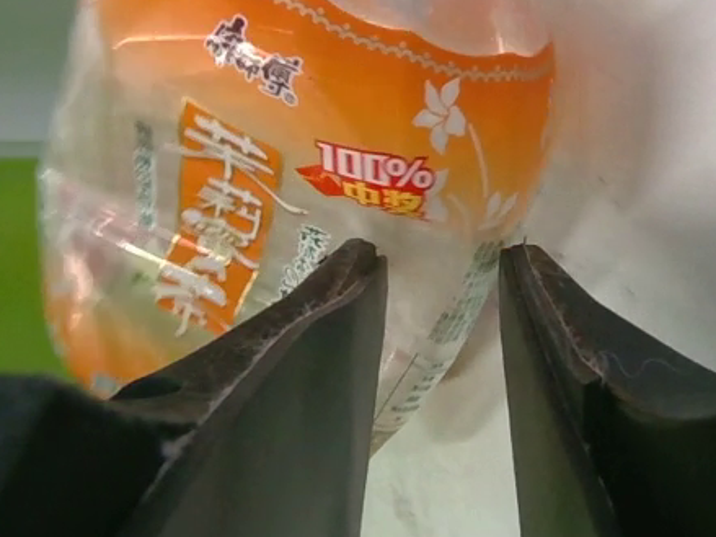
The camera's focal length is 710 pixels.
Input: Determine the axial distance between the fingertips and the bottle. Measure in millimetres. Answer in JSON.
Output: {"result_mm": 7}
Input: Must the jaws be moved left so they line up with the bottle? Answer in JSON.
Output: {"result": true}
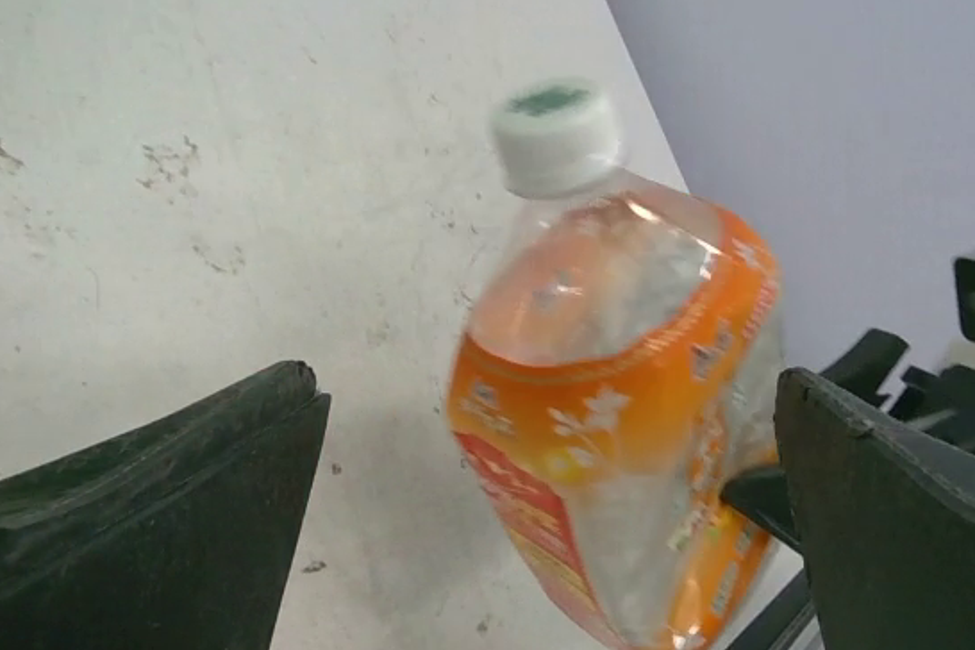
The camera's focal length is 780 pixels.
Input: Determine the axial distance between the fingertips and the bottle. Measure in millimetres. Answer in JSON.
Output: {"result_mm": 23}
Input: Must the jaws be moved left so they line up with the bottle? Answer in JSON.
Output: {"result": false}
